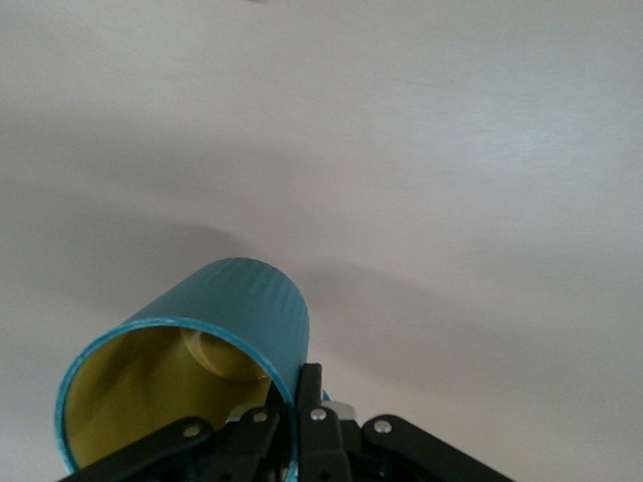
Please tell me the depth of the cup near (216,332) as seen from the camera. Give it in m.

0.126 m

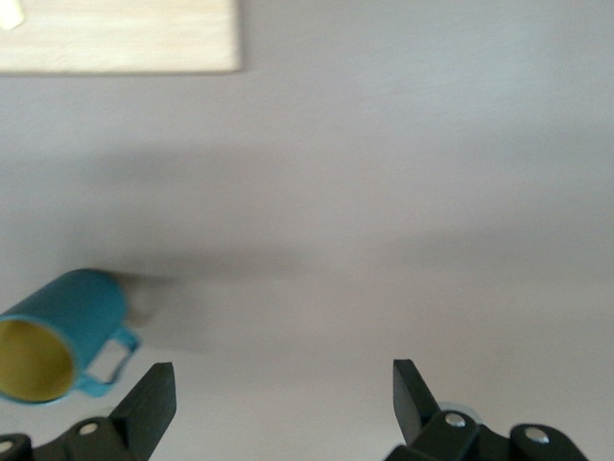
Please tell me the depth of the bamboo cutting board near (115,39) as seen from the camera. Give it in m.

0.295 m

